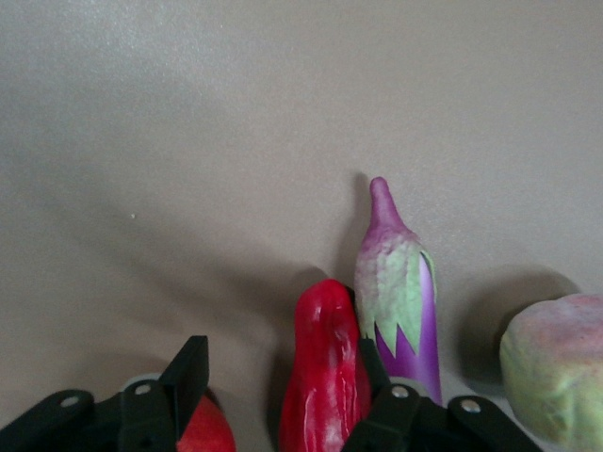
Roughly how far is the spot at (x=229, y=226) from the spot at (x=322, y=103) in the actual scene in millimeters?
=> 74 millimeters
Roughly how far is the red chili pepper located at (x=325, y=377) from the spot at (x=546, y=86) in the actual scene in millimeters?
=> 177 millimeters
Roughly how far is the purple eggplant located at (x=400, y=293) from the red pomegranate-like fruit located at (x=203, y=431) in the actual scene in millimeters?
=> 102 millimeters
